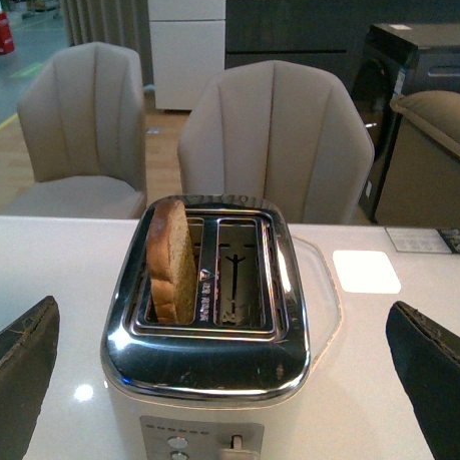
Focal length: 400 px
- Looking at the wrist camera feed, what's the up/down separation between the toaster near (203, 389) and the gripper's pointing line? Report lengths in millimeters.
- down 153mm
- find the forward offset of the bread from the fingertips along the gripper's axis
Report lengths in millimeters.
- 194mm
- Forward distance along the gripper's pointing direction, fingertips to the toaster? Report lengths in millimeters.
- 94mm
- So if I just push forward from here, do I pass within 50mm of the bread? Answer yes or no.
- no
